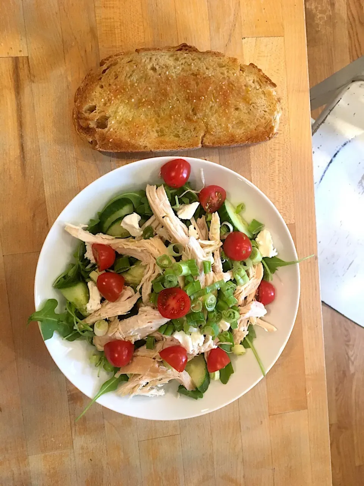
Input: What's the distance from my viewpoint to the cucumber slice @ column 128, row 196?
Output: 506 millimetres
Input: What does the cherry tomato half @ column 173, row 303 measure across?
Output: 26 millimetres
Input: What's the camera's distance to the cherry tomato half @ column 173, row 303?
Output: 486 millimetres
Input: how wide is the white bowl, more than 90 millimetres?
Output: Yes
